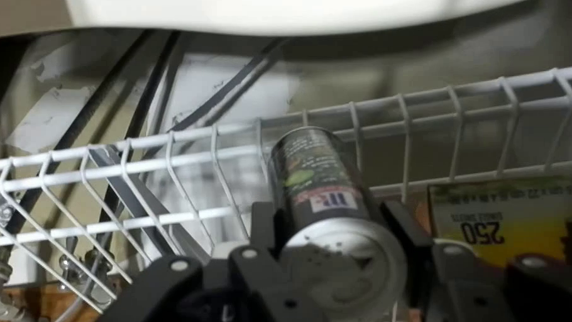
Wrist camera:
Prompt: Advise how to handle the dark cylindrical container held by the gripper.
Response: Grip it firmly around its sides without squeezing too hard, and lift it clear of the wire rack before moving it sideways.

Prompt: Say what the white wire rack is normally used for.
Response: Holding and storing items

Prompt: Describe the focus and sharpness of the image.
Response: The image is somewhat soft and blurry, so the fine print on the labels is hard to read.

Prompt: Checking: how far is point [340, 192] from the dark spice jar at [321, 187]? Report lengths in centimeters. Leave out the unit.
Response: 0.7

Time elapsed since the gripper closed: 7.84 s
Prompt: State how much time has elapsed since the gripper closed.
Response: 7.84 seconds have elapsed since the gripper closed.

